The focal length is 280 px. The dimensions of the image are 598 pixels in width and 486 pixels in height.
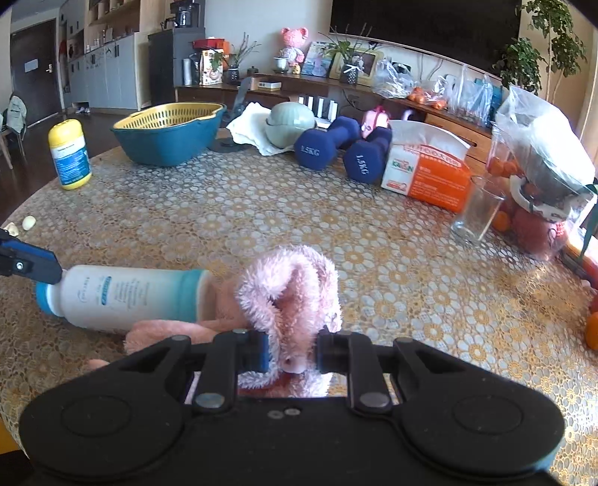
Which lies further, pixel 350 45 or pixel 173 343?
pixel 350 45

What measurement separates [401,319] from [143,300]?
8.01 inches

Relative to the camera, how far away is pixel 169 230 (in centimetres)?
28.9

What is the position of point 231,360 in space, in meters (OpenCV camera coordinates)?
(-0.018, 0.030, 0.074)

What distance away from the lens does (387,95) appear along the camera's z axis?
1308mm

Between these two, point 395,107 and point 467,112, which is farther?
point 395,107

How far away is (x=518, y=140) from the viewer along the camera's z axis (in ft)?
0.869

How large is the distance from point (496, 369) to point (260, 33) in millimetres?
2474

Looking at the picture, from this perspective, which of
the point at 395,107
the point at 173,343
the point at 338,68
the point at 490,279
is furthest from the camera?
the point at 338,68

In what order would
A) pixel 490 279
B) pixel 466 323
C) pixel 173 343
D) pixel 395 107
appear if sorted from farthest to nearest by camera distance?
pixel 395 107 → pixel 490 279 → pixel 466 323 → pixel 173 343

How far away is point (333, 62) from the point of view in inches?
62.42

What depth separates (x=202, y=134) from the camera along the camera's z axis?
1.289 ft

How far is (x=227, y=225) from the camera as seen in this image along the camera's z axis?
0.304m

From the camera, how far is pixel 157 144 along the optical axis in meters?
0.353

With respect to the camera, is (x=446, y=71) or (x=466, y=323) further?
(x=446, y=71)

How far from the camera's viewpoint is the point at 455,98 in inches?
48.64

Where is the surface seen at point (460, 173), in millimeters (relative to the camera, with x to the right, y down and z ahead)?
(239, -118, 337)

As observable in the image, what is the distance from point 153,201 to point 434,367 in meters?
0.362

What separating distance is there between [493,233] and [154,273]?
1.455 feet

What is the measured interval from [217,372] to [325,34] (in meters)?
2.157

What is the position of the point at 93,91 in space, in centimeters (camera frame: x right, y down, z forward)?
(-282.9, -231.8, 264.0)

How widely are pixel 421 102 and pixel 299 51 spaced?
3.193ft

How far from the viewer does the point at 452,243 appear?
0.318 metres
